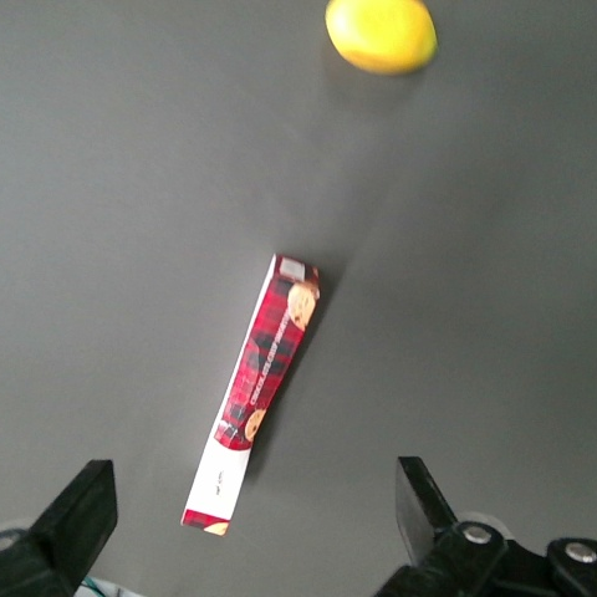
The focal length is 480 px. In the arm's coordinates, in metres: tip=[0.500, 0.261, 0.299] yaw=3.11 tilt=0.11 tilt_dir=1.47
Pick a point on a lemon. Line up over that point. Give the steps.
Lemon: pixel (382, 34)
Spot straight below the gripper: (271, 300)
Gap right in the image ≈ 0.085 m
Gap up in the image ≈ 0.191 m
Image right, in the arm's axes = (cos(yaw), sin(yaw)) = (cos(3.11), sin(3.11)) = (-1.000, 0.032)
Image up, in the arm's axes = (-sin(yaw), cos(yaw)) = (-0.032, -1.000)
Move = gap right * image right + gap up * image up = 0.085 * (-1.000, 0.032) + 0.191 * (-0.032, -1.000) = (-0.091, -0.188) m
New position = tip + move = (0.500, 0.261) + (-0.091, -0.188) = (0.409, 0.073) m
Distance to move = sqrt((-0.091)^2 + (-0.188)^2) = 0.209 m
Lined up to begin with (within 0.02 m)? 0.209 >= 0.02, so no
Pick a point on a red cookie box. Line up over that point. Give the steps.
Red cookie box: pixel (253, 393)
Spot straight below the gripper: (271, 300)
Gap right in the image ≈ -0.016 m
Gap up in the image ≈ -0.079 m
Image right, in the arm's axes = (cos(yaw), sin(yaw)) = (cos(3.11), sin(3.11)) = (-1.000, 0.032)
Image up, in the arm's axes = (-sin(yaw), cos(yaw)) = (-0.032, -1.000)
Move = gap right * image right + gap up * image up = -0.016 * (-1.000, 0.032) + (-0.079) * (-0.032, -1.000) = (0.019, 0.078) m
New position = tip + move = (0.500, 0.261) + (0.019, 0.078) = (0.519, 0.339) m
Distance to move = sqrt(0.019^2 + 0.078^2) = 0.080 m
Lined up to begin with (within 0.02 m)? 0.080 >= 0.02, so no
